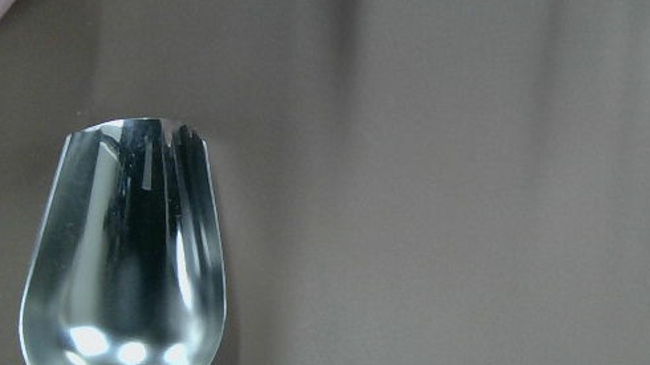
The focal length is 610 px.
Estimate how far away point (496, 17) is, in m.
0.33
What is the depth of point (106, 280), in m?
0.30
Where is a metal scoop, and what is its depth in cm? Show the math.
Position in the image: (120, 286)
Endpoints: (22, 294), (219, 344)
Apparent size = √((219 - 22)² + (344 - 294)²) = 203 px
Actual size ≈ 9.7 cm
Depth = focal length · actual size / apparent size = 610 · 9.7 / 203 = 29.1 cm
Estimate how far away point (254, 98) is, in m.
0.33
